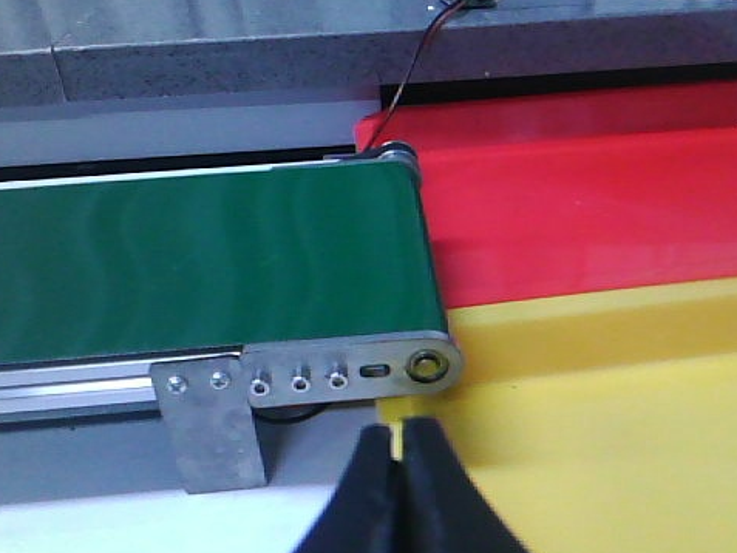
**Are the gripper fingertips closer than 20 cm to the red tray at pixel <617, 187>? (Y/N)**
N

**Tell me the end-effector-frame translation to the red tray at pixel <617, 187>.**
Right 14.5 cm; down 5.5 cm; forward 40.7 cm

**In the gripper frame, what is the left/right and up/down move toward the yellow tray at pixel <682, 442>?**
Right 11.6 cm; down 10.7 cm

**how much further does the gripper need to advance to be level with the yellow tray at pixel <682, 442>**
17.8 cm

